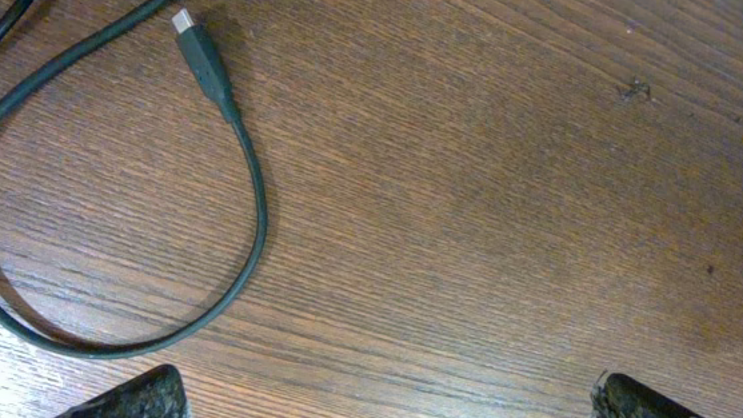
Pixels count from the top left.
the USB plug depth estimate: 0.16 metres
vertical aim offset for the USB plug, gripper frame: Up by 0.07 metres
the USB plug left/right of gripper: Left
